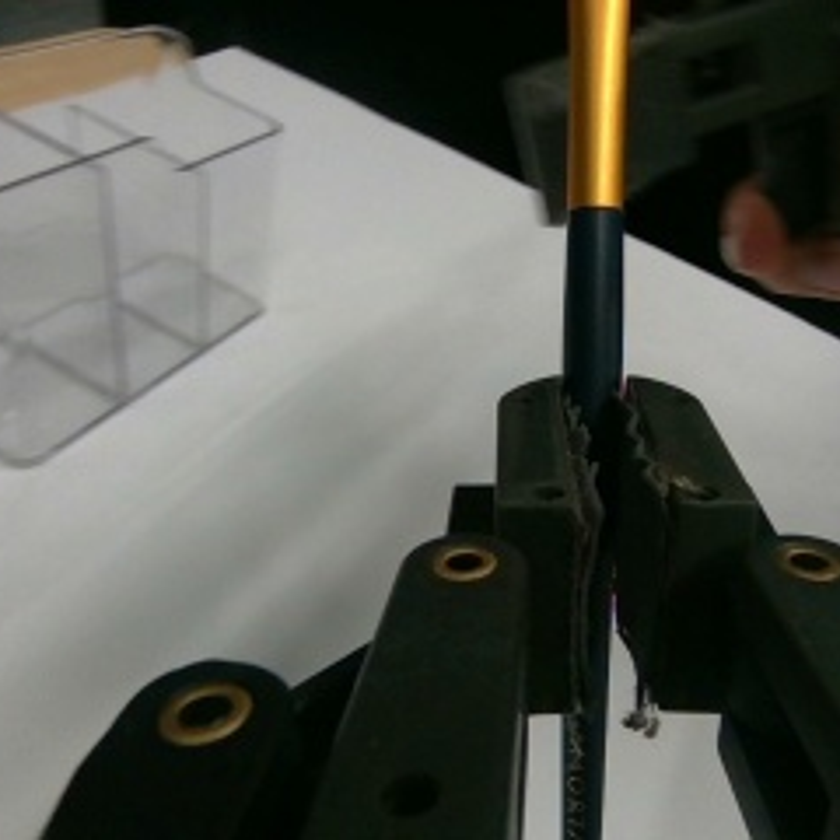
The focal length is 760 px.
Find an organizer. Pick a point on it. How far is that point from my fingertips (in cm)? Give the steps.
Where the fingertips would meet: pixel (586, 471), depth ~ 11.4 cm
Organizer: pixel (43, 176), depth ~ 20.3 cm
Forward = object depth - fingertip depth = 20.3 - 11.4 = 8.9 cm
Right of the fingertips ~ -13.8 cm
Down from the fingertips ~ -7.3 cm
Total distance = sqrt(forward**2 + right**2 + down**2) = sqrt(8.9**2 + (-13.8)**2 + (-7.3)**2) = 18.0 cm
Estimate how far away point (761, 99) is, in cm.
15.0
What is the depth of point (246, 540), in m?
0.256
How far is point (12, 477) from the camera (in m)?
0.248
